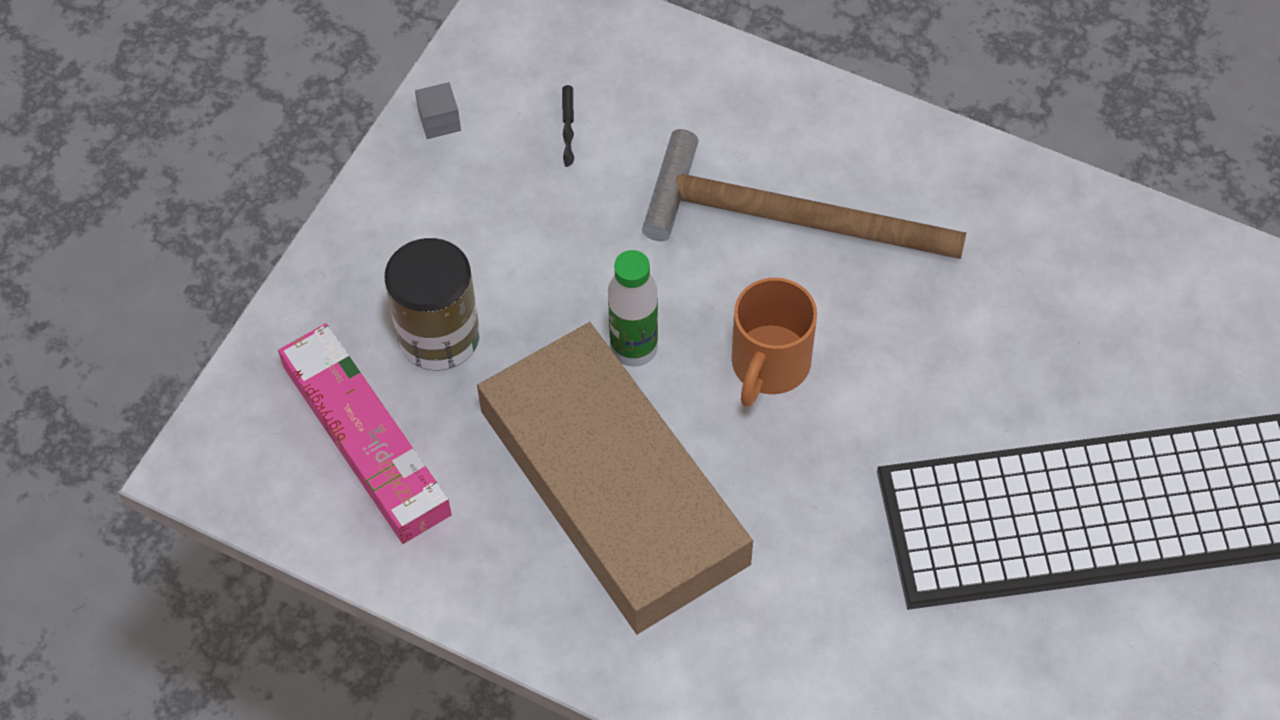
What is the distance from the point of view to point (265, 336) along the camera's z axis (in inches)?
74.01

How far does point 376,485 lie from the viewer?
5.797ft

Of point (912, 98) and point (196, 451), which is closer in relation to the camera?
point (196, 451)

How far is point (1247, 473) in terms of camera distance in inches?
70.19

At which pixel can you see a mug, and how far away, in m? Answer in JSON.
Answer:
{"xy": [774, 325], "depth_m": 1.875}

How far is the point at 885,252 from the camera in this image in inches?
75.48

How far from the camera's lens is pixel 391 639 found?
8.039 ft

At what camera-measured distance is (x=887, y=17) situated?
2899 mm

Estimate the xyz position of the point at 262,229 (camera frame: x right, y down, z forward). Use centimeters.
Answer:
(-49.4, -17.1, 273.6)

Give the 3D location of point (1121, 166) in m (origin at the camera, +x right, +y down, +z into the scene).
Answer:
(0.638, -0.256, 2.772)

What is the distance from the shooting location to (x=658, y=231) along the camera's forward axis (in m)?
1.91

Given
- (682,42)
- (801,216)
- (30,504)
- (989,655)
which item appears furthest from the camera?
(30,504)

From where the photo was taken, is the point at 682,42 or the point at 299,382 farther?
the point at 682,42

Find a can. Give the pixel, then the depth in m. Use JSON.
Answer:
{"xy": [432, 303], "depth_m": 1.766}

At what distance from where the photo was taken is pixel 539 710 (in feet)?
7.89

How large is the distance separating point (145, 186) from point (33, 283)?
0.20 metres

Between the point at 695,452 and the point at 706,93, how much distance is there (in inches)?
15.25

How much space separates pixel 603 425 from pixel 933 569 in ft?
0.99

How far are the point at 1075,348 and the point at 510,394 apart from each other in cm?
50.6
